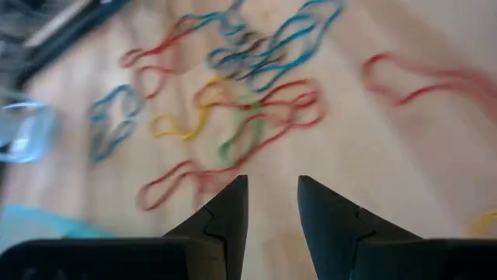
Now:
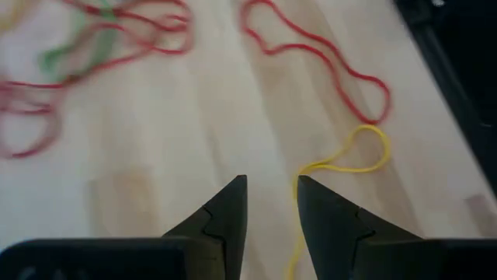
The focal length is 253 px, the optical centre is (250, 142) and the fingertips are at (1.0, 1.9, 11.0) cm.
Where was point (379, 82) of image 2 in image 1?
out of view
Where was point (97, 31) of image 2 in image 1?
[249, 122]
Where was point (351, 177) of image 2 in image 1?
out of view
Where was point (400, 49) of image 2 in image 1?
out of view
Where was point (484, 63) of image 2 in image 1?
out of view
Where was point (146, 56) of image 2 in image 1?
[289, 132]
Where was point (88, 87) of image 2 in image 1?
[251, 165]
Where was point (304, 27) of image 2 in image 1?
[433, 68]
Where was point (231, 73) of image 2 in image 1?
[366, 130]
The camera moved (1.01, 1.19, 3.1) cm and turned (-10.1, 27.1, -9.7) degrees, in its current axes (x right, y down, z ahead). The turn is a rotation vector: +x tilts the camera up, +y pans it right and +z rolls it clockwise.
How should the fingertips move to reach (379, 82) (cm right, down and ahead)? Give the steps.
Match in image 1: out of view, so can't triangulate
Depth by eye ≈ 19.8 cm
Right of the camera = (x - centre x) × depth / focal length = (379 - 250) × 19.8 / 253 = 10.1 cm
Down from the camera = (y - centre y) × depth / focal length = (82 - 142) × 19.8 / 253 = -4.7 cm
Offset = (right, down, depth) - fingertips = (10.1, -4.7, 19.8) - (1.0, 1.9, 11.0) = (9.1, -6.6, 8.8) cm
Between the fingers? no
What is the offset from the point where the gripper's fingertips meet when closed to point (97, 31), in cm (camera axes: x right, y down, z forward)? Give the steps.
Match in image 1: (249, 122)
Lens distortion: small, but there's too little parallax to triangulate reliably
Depth by eye ≈ 19.3 cm
Right of the camera ≈ -11.9 cm
Down from the camera ≈ -8.6 cm
Offset = (right, down, depth) - fingertips = (-11.9, -8.6, 19.3) - (1.0, 1.9, 11.0) = (-12.9, -10.5, 8.3) cm
Between the fingers? no
